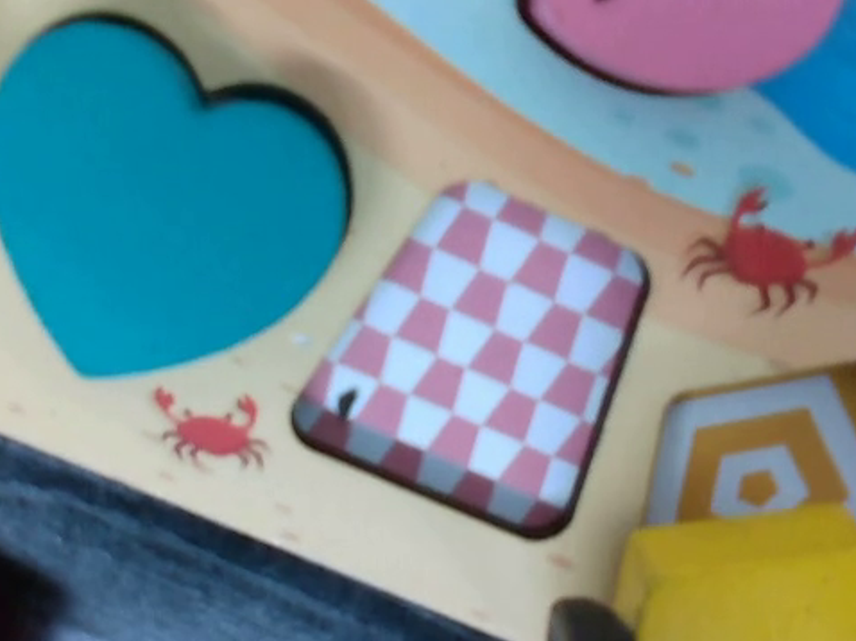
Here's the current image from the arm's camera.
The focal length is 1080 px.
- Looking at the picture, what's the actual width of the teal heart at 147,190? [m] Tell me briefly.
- I'd put it at 0.033 m.
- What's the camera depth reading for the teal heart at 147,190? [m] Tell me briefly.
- Looks like 0.102 m.
